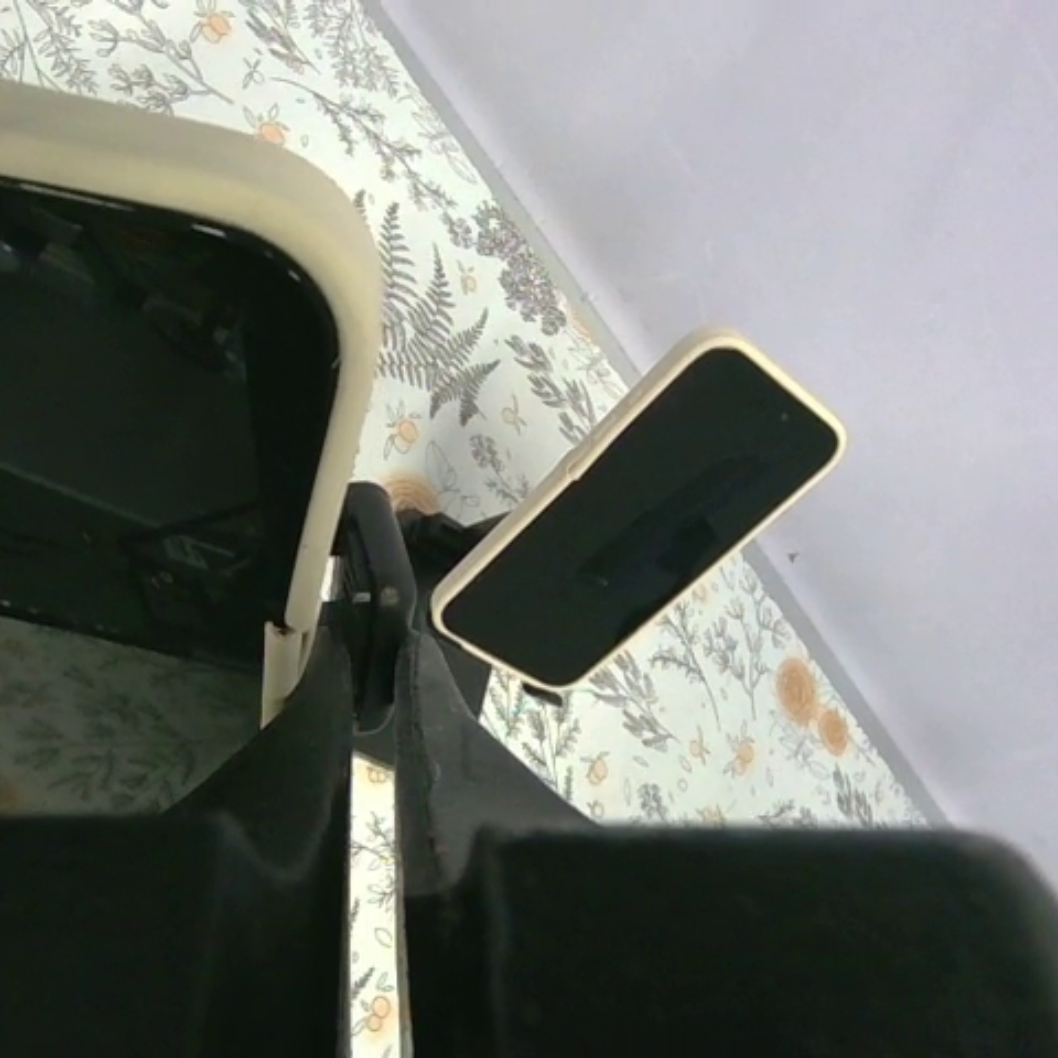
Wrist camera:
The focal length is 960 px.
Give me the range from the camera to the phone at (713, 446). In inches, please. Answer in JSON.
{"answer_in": 12.7}
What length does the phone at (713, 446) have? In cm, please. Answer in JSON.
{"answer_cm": 14.8}
